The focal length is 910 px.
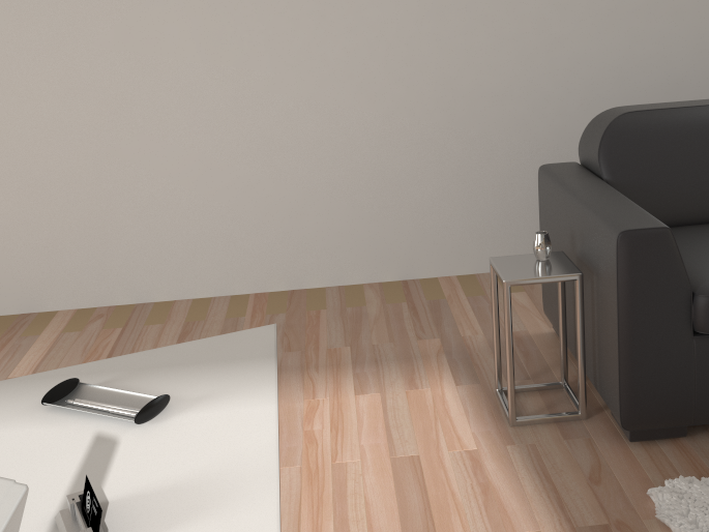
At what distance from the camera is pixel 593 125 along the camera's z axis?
3228 millimetres

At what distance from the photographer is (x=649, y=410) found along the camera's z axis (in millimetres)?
2630

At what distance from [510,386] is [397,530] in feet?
2.04

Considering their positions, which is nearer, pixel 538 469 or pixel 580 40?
pixel 538 469

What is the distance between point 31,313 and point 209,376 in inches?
108

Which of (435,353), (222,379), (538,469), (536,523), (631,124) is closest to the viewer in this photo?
(222,379)

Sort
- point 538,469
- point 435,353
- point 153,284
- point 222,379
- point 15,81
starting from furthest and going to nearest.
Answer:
point 153,284 → point 15,81 → point 435,353 → point 538,469 → point 222,379

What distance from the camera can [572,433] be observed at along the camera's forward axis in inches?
110

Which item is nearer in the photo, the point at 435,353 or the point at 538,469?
the point at 538,469

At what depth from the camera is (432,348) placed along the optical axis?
11.3ft

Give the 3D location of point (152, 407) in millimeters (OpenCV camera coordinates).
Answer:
(-328, 227, 1535)

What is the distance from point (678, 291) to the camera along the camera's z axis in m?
2.53

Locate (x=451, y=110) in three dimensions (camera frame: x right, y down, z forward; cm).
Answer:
(43, -69, 397)

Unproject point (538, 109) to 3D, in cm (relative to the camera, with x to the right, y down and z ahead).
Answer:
(82, -69, 398)

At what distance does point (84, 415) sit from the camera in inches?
62.0

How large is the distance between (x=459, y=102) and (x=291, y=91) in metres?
0.74

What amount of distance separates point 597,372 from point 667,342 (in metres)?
0.31

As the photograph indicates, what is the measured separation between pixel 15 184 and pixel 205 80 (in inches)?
37.4

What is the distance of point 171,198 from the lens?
13.2ft

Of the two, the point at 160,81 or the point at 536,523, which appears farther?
the point at 160,81

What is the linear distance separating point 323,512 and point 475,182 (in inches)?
77.5

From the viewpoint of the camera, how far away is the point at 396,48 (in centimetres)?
387

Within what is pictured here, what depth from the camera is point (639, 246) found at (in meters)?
2.48
